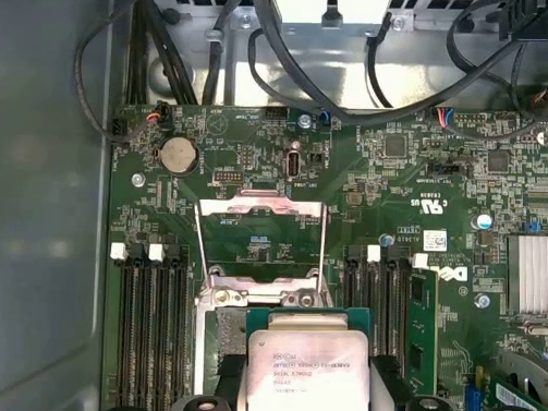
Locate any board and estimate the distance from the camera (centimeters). (x=427, y=154), 24.3 centimetres
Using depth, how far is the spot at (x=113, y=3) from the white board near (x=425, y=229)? I can't spot any white board.
